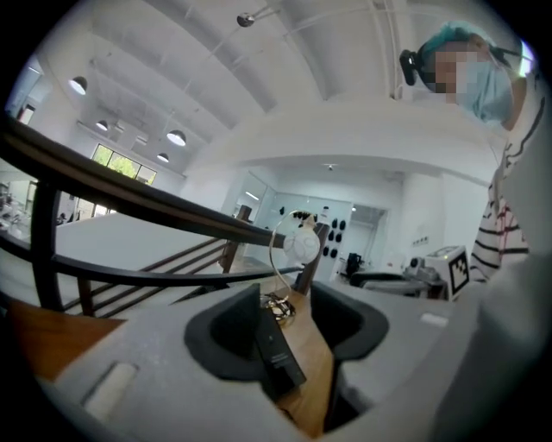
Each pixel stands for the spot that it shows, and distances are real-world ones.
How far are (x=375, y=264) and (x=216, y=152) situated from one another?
611.0cm

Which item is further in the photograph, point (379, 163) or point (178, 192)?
point (178, 192)

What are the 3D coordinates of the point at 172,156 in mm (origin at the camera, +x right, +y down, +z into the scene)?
(-4857, -2827, 4479)

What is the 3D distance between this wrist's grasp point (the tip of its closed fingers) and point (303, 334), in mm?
451

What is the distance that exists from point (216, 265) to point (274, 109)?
391.8 cm

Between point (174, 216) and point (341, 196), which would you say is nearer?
point (174, 216)

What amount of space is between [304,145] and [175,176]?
6242 millimetres

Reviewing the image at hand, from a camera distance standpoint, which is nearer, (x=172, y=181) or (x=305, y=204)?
(x=305, y=204)

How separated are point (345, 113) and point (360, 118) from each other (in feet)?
1.021

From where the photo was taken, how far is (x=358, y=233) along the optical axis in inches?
188.02

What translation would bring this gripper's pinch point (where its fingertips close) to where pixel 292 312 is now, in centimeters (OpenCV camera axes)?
(4.0, 34.3, 37.3)

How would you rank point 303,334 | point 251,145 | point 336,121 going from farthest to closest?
point 251,145 > point 336,121 > point 303,334

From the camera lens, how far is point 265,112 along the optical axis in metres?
2.911

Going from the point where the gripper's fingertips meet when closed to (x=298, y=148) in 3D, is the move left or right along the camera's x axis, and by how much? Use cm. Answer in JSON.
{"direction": "right", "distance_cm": 27.6}

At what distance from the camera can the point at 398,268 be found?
178.8cm

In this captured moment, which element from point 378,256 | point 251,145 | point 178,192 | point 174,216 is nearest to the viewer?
point 174,216

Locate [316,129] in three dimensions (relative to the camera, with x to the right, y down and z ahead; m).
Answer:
(0.595, -1.516, 1.899)

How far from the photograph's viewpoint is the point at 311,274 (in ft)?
4.789

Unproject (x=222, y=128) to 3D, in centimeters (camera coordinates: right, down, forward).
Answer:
(-201.9, -311.5, 365.6)

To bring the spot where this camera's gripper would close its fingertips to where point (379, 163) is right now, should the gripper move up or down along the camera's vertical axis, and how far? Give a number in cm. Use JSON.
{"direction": "up", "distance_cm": 78.5}

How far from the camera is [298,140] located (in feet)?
6.672

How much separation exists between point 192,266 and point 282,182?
381.1 centimetres

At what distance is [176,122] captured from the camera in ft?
10.684

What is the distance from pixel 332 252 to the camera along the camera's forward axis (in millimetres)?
3396

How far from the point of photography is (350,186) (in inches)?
134.58

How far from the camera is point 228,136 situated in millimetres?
3672

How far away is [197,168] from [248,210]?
3891mm
